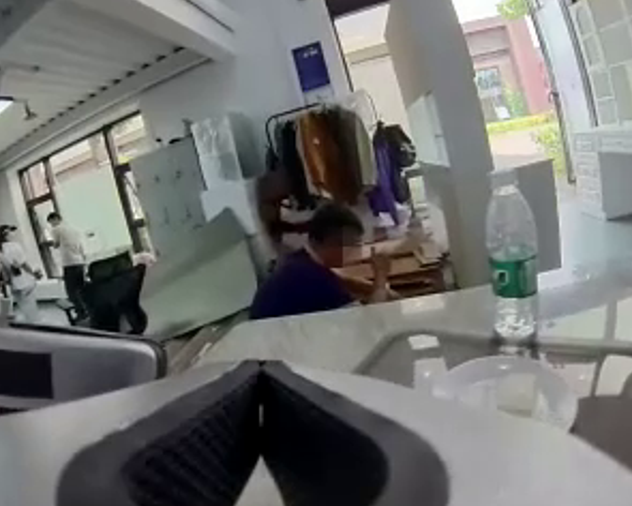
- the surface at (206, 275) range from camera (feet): 9.7
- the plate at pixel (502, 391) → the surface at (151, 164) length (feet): 11.5
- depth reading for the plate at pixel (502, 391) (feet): 1.2
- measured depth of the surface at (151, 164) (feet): 10.0
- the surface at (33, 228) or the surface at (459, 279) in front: surface at (459, 279)
